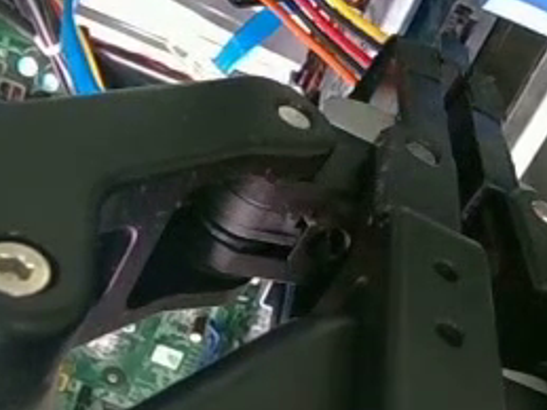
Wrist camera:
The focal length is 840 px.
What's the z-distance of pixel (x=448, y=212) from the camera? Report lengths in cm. 10.8 centimeters
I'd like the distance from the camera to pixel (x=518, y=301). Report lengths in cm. 10.8 centimeters
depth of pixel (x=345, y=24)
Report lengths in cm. 17.2 centimeters
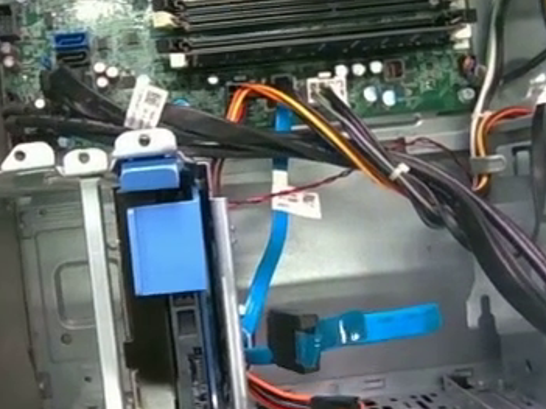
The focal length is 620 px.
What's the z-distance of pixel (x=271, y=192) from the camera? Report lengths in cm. 28.6 centimeters
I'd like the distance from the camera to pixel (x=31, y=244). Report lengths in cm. 31.8 centimeters
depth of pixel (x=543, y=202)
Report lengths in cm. 27.0 centimeters
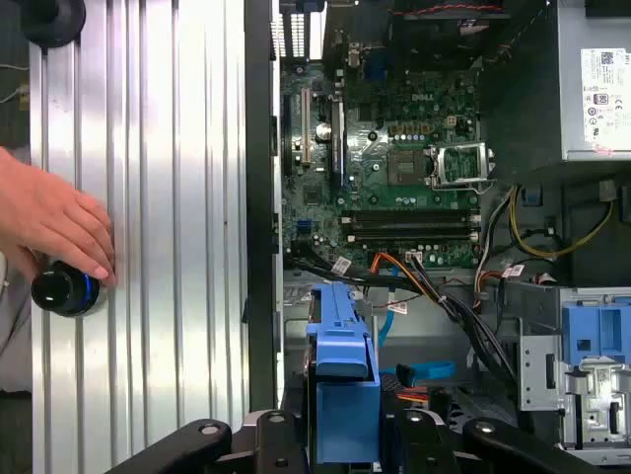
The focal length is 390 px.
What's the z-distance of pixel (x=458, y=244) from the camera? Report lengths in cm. 45.8 centimeters
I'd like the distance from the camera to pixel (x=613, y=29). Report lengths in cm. 32.5 centimeters
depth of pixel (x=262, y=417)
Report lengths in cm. 11.2 centimeters
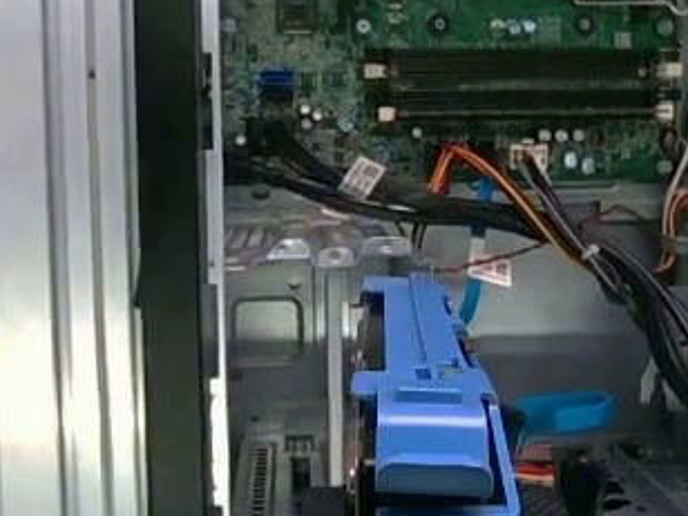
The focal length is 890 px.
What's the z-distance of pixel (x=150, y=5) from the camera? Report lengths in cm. 27.7 centimeters
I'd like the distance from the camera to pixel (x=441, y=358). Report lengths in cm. 16.8 centimeters
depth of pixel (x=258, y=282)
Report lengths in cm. 46.4 centimeters
